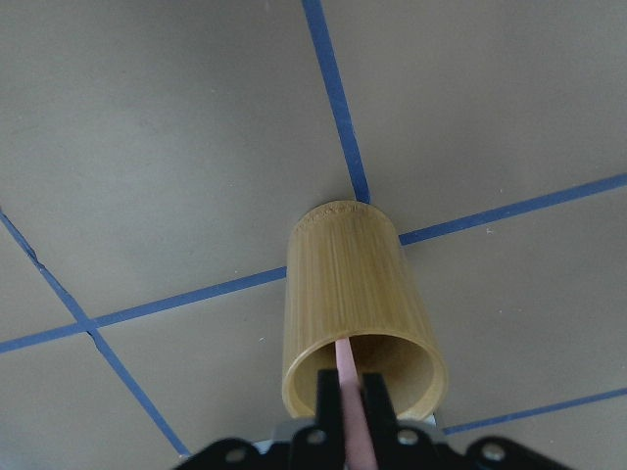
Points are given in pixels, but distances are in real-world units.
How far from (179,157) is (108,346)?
0.185 meters

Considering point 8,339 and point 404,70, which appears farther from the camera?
point 8,339

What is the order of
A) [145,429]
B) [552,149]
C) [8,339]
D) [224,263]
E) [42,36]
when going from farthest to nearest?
[145,429] > [8,339] > [224,263] > [552,149] > [42,36]

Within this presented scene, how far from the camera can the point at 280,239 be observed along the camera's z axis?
32.7cm

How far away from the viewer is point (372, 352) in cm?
28.6

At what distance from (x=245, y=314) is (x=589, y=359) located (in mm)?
305

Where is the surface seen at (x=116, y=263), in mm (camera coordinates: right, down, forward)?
(-146, 21, 333)

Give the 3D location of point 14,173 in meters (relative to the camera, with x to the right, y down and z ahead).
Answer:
(-0.195, -0.040, 0.294)

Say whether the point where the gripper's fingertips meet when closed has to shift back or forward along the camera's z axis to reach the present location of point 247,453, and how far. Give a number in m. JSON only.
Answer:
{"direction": "back", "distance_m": 0.054}

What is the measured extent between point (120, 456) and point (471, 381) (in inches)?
13.83

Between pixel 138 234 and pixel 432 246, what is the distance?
21.1 centimetres

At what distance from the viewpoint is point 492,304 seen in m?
0.365

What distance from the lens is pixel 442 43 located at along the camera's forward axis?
0.856 ft

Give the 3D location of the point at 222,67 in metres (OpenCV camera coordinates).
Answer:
(-0.054, -0.097, 0.264)

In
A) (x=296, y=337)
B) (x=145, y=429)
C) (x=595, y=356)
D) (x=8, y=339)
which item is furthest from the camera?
(x=145, y=429)

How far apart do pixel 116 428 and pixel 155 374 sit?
89mm

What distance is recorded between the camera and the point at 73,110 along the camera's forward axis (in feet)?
0.897

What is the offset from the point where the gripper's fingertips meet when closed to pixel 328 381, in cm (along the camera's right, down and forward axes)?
(-0.7, -1.0, -1.2)

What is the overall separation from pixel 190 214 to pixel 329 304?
0.442 feet

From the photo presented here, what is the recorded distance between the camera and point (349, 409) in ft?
0.465

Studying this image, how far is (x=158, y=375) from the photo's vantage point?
396 millimetres

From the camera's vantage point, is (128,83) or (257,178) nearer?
(128,83)

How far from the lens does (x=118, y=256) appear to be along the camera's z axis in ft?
1.081

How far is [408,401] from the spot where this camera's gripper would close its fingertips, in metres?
0.102

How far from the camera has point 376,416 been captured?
12.6cm

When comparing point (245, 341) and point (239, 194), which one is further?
point (245, 341)

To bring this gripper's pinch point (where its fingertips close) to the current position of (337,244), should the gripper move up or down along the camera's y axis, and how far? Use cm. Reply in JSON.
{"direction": "up", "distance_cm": 5.2}
